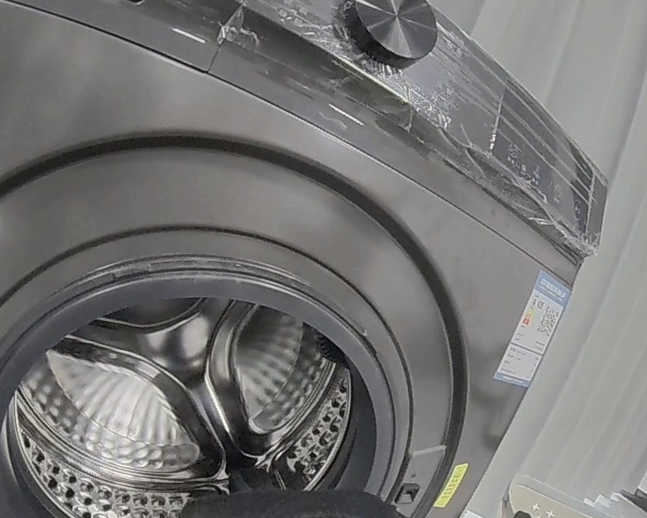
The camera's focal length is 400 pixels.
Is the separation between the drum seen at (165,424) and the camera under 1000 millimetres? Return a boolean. True
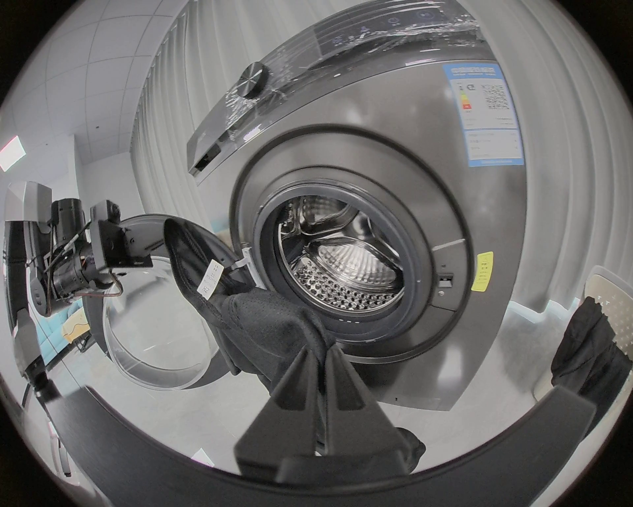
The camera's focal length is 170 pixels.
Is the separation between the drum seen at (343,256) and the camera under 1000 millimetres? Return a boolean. True
